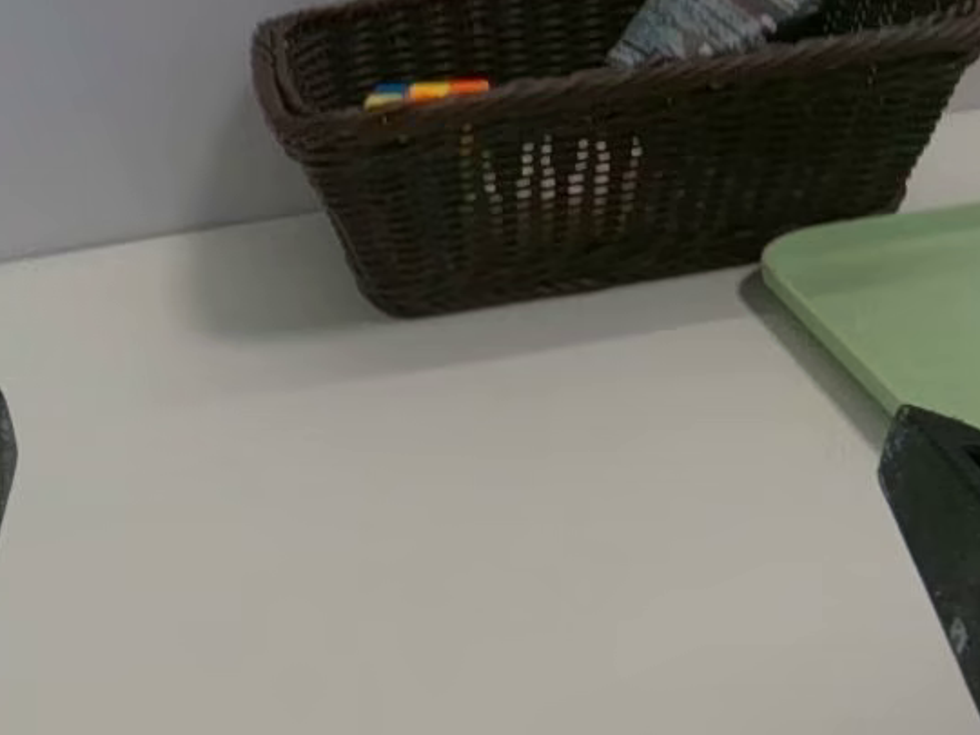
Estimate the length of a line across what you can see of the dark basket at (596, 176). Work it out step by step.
True span ≈ 25.3 cm
Edges: (306, 169), (966, 68)
Span in the image = √((966 - 306)² + (169 - 68)²) = 668 px
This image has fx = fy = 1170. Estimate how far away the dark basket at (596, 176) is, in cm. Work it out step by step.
Depth = focal length · true span / span in the image = 1170 · 25.3 / 668 = 44.3 cm
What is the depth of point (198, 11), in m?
0.592
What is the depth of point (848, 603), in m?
0.313
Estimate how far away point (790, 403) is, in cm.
40.2
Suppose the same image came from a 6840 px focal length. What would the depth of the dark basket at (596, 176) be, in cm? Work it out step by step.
Depth = focal length · true span / span in the image = 6840 · 25.3 / 668 = 259.1 cm
